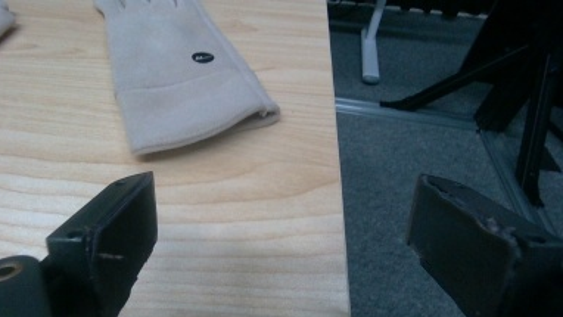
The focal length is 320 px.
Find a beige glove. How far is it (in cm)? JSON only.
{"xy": [190, 92], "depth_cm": 18.7}
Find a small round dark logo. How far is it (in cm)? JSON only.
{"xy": [201, 56], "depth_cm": 21.2}
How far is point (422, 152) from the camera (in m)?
1.073
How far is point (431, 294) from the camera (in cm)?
75.2
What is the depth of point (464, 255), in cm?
7.2
